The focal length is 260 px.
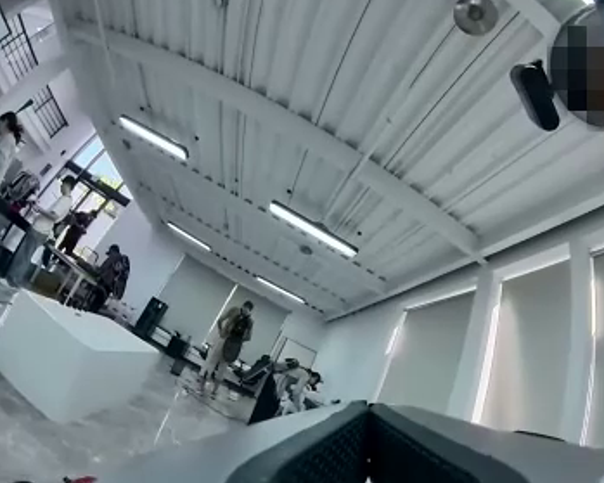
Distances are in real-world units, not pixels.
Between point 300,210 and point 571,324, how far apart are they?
3224 mm

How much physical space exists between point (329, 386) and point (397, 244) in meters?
3.04

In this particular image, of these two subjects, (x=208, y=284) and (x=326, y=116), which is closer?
(x=326, y=116)

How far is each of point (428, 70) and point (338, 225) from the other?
2.32 meters

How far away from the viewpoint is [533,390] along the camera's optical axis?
3.909 feet

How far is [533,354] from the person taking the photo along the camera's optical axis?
1351 millimetres

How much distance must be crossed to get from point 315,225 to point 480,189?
5.948ft

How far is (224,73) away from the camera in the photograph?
2.35 metres

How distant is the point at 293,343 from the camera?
5.03 m

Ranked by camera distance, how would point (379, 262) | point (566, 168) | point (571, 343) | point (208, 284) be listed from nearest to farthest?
point (571, 343)
point (566, 168)
point (379, 262)
point (208, 284)

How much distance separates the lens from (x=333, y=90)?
1.98 metres

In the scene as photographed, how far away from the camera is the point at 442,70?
4.617 feet

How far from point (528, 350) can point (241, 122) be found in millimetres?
3473

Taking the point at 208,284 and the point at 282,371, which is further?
the point at 208,284

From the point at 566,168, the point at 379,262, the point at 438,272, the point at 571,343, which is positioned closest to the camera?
the point at 571,343

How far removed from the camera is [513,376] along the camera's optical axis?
4.653 feet

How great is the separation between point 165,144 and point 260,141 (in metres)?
1.29

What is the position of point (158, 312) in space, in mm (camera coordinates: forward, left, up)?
(5550, 3246, -1480)

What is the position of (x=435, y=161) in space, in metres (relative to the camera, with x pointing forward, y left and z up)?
(1.975, -1.084, 0.703)

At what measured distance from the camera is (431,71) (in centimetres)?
145.9

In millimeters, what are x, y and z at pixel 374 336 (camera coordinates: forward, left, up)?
(3979, -1166, -1575)

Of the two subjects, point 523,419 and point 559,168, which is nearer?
point 523,419

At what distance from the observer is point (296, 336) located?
5.11 meters
